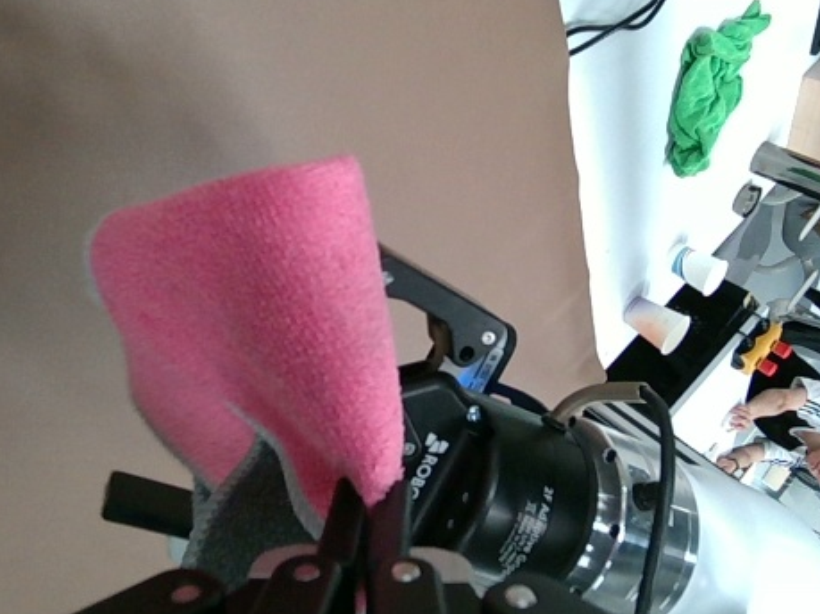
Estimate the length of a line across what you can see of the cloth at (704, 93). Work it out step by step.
Real span ≈ 21.3 cm
Endpoints: (675, 174), (732, 18)
Span in pixels = √((732 - 675)² + (174 - 18)²) = 166 px
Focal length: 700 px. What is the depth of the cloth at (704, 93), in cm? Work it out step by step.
Distance from the camera = focal length × real span / span in pixels = 700 × 21.3 / 166 = 89.8 cm
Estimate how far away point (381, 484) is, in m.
0.152
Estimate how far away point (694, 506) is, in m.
0.275
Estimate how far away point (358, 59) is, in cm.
52.1
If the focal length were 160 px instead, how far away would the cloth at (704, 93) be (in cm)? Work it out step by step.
Distance from the camera = focal length × real span / span in pixels = 160 × 21.3 / 166 = 20.5 cm
